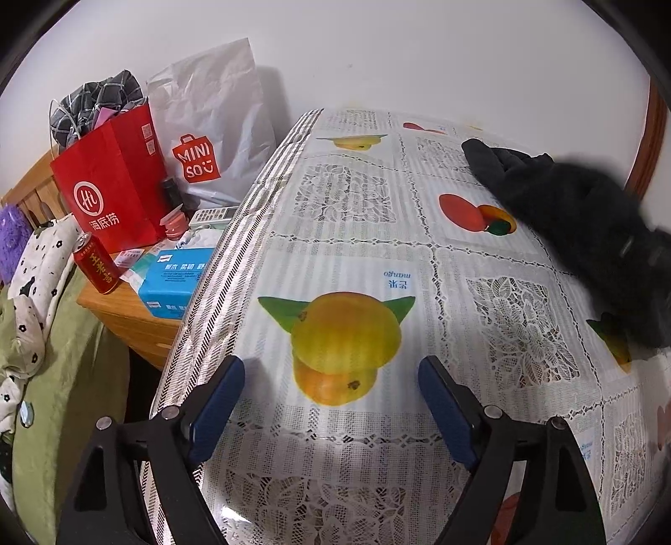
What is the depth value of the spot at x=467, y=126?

The range from the camera to the spot at x=467, y=126 is 14.7 in.

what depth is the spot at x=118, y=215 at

The estimated depth of the spot at x=118, y=215 from the camera is 13.5 in.

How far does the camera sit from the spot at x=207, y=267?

Seen from the camera, the spot at x=207, y=267 lies at a depth of 6.1 in.

